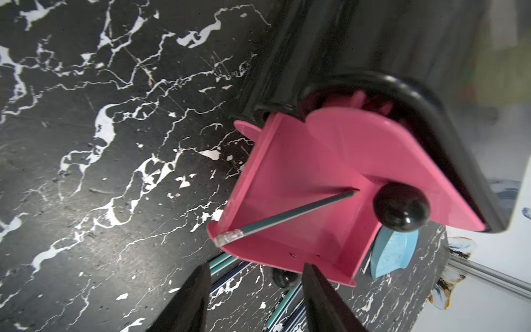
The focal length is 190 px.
lateral and vertical fingertip move to the round black knob (centimetres; use signs: + is right and up) ... (9.1, 1.4)
remaining stroke from the gripper tips to the round black knob (centimetres) ... 3.4
